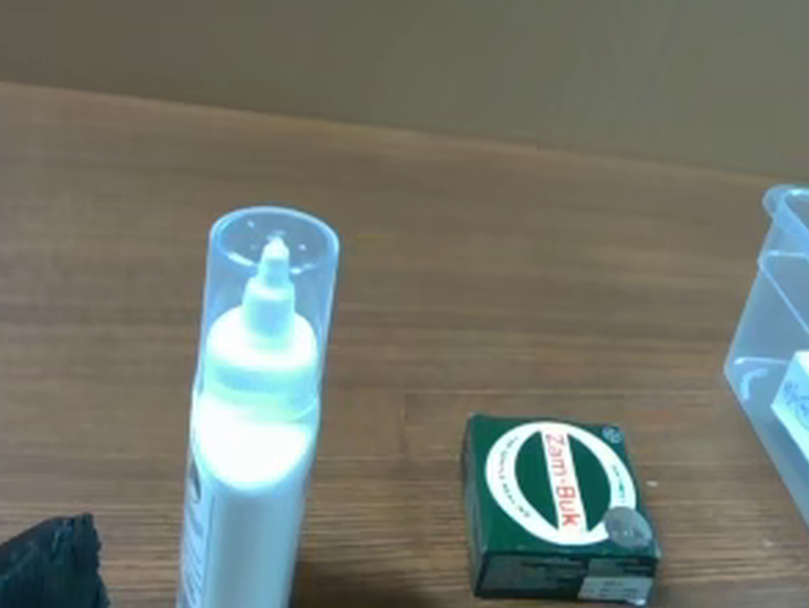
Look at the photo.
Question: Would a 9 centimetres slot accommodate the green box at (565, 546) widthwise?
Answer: yep

